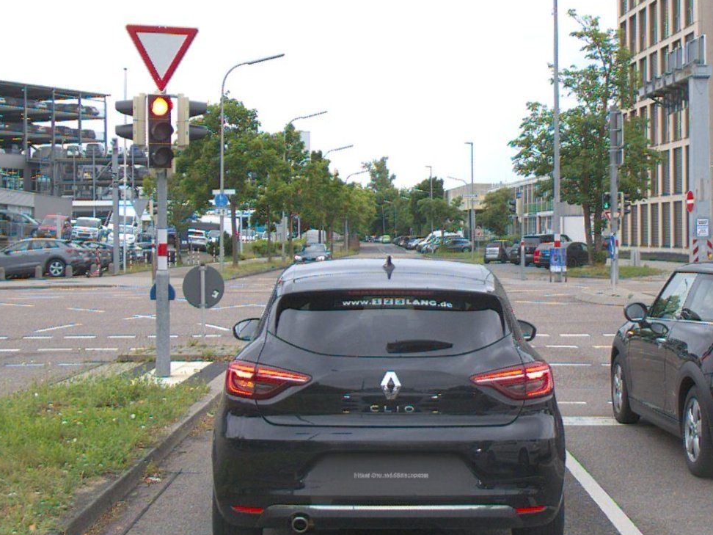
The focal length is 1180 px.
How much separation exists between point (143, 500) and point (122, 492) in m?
0.16

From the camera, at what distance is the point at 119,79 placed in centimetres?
1365

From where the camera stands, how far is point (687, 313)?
843 cm

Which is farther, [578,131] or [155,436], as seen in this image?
[578,131]

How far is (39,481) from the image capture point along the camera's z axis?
706cm

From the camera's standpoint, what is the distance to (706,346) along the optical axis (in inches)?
305

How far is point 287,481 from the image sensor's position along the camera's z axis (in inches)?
208

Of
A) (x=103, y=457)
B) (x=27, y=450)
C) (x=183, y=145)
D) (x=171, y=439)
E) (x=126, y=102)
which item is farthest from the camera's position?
(x=183, y=145)

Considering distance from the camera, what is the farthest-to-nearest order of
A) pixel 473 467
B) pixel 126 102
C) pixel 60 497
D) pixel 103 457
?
pixel 126 102 → pixel 103 457 → pixel 60 497 → pixel 473 467

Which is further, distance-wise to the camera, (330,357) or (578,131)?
(578,131)

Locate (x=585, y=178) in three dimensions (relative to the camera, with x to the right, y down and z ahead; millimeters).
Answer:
(11165, -4115, 57258)

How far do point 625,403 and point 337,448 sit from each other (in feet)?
18.6

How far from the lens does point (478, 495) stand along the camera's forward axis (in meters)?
5.34

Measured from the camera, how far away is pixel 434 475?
5237 mm

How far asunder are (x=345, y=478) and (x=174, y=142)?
62720mm

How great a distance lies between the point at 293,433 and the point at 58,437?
3.59 meters

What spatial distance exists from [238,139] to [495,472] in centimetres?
5125

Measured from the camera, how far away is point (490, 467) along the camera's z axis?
5.28 m

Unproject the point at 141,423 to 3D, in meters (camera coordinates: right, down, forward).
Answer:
(-1.64, 1.13, 9.13)

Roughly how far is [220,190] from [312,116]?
1834cm

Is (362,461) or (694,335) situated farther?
(694,335)

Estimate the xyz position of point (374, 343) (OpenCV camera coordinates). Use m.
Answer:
(0.08, 0.33, 5.40)

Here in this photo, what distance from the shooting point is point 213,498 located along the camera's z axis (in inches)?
288
